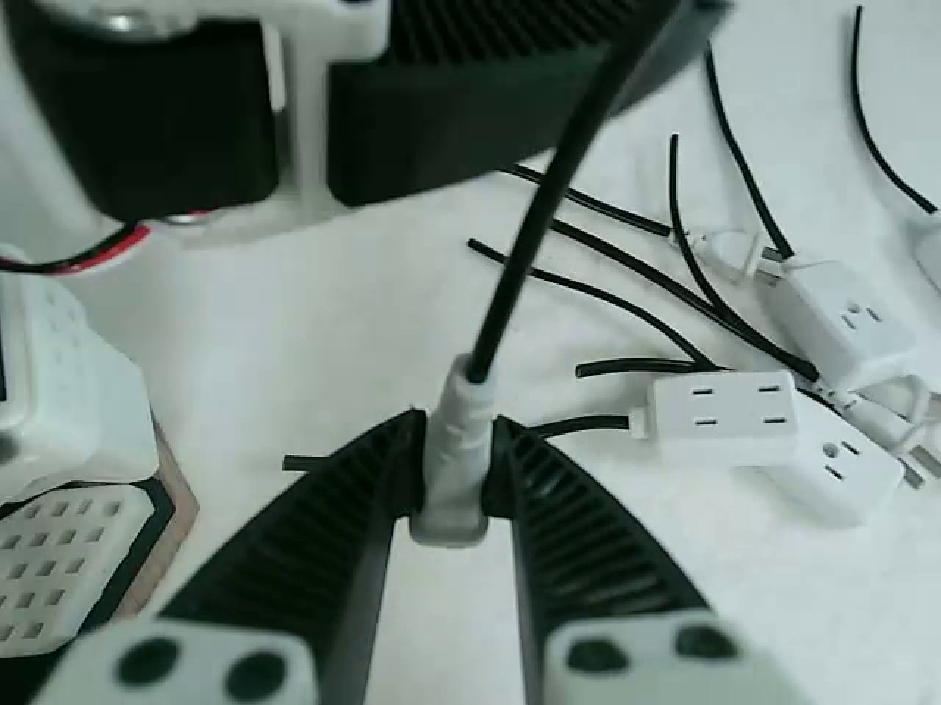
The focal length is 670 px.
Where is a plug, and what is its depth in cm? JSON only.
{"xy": [449, 498], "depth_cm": 12.3}
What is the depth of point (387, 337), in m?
0.266
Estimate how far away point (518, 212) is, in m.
0.294
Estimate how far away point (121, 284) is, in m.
0.269
